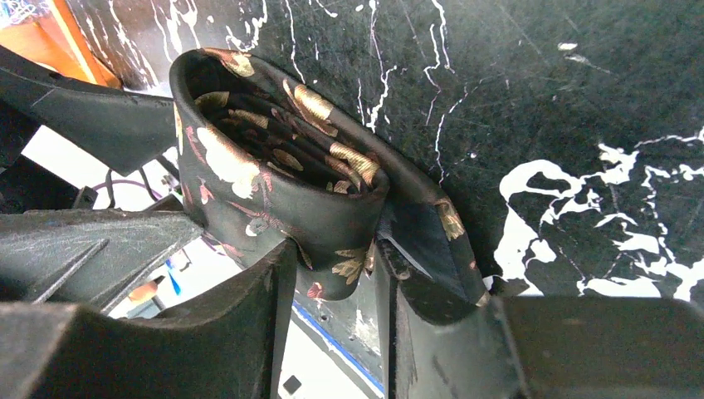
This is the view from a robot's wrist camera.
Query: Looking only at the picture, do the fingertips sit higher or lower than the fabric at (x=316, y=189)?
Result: lower
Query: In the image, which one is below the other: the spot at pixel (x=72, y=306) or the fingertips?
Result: the spot at pixel (x=72, y=306)
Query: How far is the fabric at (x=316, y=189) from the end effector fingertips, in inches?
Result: 1.5 in
